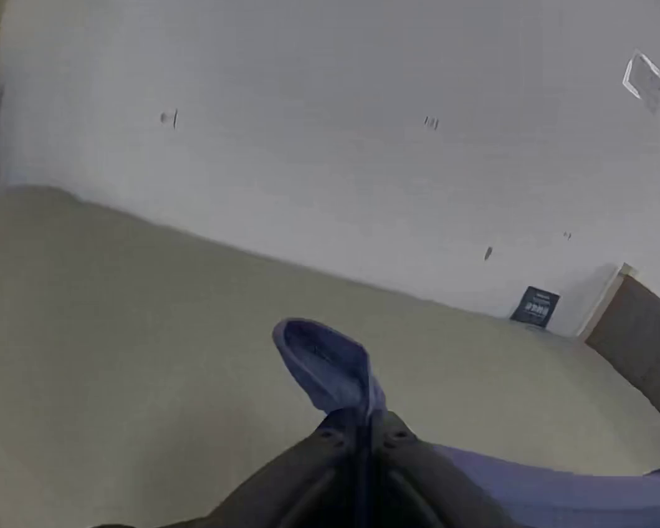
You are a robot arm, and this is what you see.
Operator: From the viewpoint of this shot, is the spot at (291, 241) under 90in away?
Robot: Yes.
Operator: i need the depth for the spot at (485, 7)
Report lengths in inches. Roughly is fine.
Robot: 28in.
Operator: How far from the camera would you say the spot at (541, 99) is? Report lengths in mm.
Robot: 814mm.
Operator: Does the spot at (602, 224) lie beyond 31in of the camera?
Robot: Yes.
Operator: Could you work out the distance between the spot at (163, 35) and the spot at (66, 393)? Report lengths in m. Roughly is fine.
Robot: 0.80m.
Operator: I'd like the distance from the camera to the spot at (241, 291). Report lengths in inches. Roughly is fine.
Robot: 29in.
